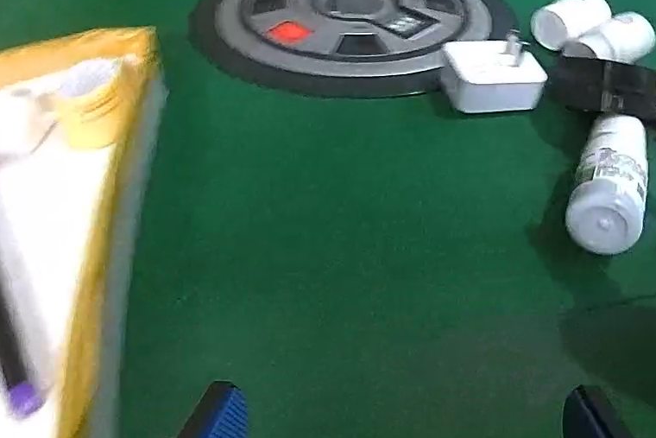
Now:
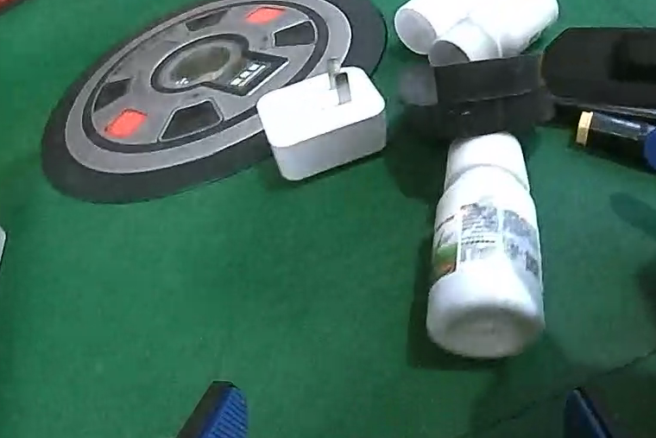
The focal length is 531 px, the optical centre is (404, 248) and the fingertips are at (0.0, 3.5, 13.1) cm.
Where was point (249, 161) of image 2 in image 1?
[417, 89]
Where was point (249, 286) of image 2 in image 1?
[425, 176]
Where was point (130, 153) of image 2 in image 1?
[298, 56]
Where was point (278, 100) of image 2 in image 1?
[462, 49]
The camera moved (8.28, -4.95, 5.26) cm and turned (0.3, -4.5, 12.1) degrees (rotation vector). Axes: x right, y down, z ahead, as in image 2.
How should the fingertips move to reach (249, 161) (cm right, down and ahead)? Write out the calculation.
Same point in image 1: (417, 89)
Lens distortion: small
Without the rotation = (417, 89) rotated by (-0.3, 4.5, -12.1) degrees = (425, 88)
Disparity in x = 425 - 249 = 176 px
Pixels from centre = 425 - 404 = 21 px
Depth = (focal length * move right - pixels from centre * move ahead) / disparity = (531 * 8.28 - 21 * 5.26) / 176 = (4396.68 - 110.46) / 176 = 4286.22 / 176 = 24.4 cm
Right of the camera ~ -7.5 cm
Down from the camera ~ -4.2 cm
From the fingertips = (right, down, depth) - fingertips = (-7.5, -4.2, 24.4) - (0.0, 3.5, 13.1) = (-7.5, -7.7, 11.3) cm
Between the fingers? no
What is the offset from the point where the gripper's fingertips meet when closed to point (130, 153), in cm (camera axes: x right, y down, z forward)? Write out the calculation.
Same point in image 1: (298, 56)
Lens distortion: too large to triangulate
Estimated depth ~ 25.2 cm
Right of the camera ~ -14.6 cm
Down from the camera ~ -5.1 cm
From the fingertips = (right, down, depth) - fingertips = (-14.6, -5.1, 25.2) - (0.0, 3.5, 13.1) = (-14.6, -8.6, 12.1) cm
Between the fingers? no
